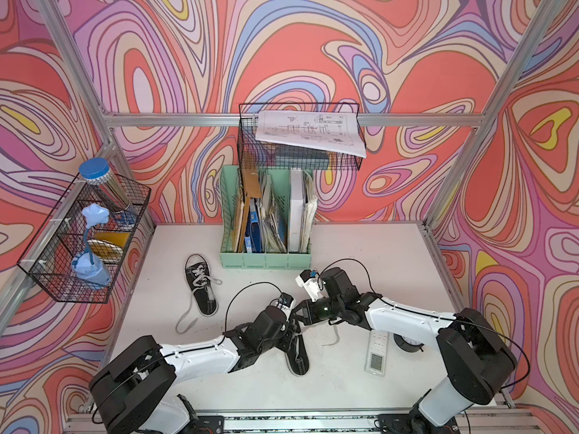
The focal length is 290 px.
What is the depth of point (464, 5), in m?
0.723
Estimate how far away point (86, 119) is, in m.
0.855
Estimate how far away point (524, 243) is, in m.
0.787
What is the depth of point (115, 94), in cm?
86.5
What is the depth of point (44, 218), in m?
0.662
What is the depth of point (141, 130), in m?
0.952
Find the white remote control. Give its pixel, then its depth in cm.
(376, 356), 86.1 cm
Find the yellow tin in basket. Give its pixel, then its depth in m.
(104, 244), 0.714 m
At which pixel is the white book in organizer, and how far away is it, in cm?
(295, 192), 94.6 cm
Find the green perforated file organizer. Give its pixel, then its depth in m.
(278, 179), 1.080 m
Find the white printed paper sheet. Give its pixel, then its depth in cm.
(340, 131), 85.1 cm
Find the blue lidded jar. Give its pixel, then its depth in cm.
(96, 172), 70.2 cm
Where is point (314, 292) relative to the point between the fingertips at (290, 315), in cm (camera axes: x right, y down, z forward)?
6.5, -7.7, -5.4
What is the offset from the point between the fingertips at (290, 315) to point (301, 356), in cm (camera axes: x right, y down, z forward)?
3.0, 11.4, -1.7
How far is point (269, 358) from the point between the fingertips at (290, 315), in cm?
14.6
